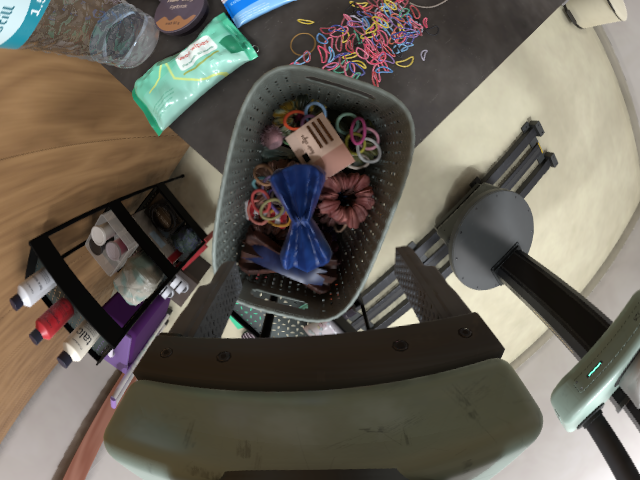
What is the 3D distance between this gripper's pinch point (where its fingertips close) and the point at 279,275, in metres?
0.14

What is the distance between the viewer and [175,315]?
123.1 cm

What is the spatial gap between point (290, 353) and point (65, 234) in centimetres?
77.6

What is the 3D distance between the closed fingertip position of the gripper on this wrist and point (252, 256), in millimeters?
116

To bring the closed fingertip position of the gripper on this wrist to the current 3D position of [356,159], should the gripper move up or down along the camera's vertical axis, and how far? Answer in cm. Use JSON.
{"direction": "up", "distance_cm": 9.8}

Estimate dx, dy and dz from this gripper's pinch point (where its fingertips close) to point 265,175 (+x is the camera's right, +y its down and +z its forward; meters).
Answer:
(-0.051, -0.081, 0.085)

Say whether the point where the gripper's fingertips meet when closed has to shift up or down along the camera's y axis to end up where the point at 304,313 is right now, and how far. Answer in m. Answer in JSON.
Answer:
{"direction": "down", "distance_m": 0.055}

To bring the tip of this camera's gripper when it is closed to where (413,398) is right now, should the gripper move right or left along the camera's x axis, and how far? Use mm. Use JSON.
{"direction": "right", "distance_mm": 23}

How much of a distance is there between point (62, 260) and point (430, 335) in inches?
23.89

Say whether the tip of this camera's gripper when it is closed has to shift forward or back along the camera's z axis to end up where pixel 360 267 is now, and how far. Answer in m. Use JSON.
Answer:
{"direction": "forward", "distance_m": 0.084}

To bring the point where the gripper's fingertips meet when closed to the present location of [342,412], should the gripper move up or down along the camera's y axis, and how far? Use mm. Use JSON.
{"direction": "down", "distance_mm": 20}

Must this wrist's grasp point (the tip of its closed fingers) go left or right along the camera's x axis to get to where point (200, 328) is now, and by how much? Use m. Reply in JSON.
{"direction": "left", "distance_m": 0.050}

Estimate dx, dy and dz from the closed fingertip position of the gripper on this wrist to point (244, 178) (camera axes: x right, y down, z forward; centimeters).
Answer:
(-7.0, -7.7, 7.7)

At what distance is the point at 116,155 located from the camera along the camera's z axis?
0.50 metres

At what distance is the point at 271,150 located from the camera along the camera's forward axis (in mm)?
256

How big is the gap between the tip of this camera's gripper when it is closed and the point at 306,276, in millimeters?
100

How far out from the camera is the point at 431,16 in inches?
8.55

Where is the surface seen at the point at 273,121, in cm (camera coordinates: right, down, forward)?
(-4.5, -11.5, 23.4)

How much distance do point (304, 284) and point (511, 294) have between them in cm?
151.3

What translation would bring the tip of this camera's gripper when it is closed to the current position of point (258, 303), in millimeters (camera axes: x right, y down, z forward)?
(-58, 44, 83)
